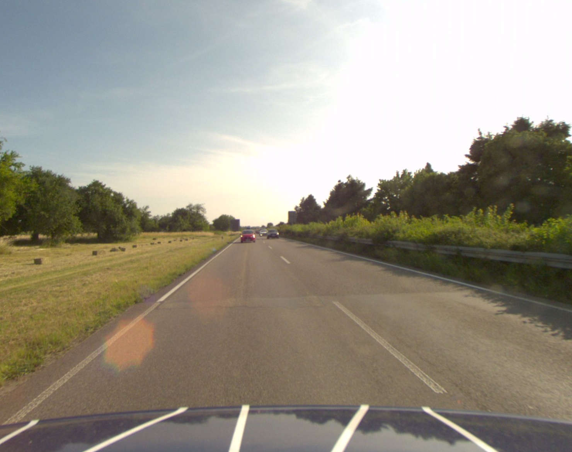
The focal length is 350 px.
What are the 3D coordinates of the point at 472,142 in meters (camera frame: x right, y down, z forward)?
(21.73, -9.83, 44.85)

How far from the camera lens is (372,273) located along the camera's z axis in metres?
12.1

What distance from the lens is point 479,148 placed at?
1752 inches

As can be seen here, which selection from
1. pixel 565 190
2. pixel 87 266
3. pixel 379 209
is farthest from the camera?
pixel 379 209

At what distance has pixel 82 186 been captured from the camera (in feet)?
179

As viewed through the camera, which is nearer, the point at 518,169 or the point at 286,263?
the point at 286,263

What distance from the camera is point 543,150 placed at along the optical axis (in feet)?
111

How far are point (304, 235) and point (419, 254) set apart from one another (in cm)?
2822

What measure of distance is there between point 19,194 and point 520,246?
3241 centimetres

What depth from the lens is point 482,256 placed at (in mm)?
10524

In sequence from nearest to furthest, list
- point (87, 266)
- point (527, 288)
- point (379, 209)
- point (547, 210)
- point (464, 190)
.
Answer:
point (527, 288) → point (87, 266) → point (547, 210) → point (464, 190) → point (379, 209)

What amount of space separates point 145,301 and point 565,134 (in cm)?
4398

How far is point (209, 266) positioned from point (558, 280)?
12.0 metres

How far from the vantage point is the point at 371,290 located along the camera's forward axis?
29.9ft

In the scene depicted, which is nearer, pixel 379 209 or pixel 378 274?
pixel 378 274

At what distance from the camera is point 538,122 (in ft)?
132

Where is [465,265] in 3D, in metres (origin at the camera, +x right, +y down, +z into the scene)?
(5.32, 1.21, 11.36)

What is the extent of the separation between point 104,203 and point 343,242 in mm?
43508

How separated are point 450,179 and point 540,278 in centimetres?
4355

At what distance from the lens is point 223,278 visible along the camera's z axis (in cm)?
1164

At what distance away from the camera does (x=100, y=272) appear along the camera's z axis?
15.3m

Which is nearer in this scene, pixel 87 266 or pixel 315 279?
pixel 315 279

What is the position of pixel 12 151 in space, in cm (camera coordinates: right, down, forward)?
(-2204, -596, 2586)
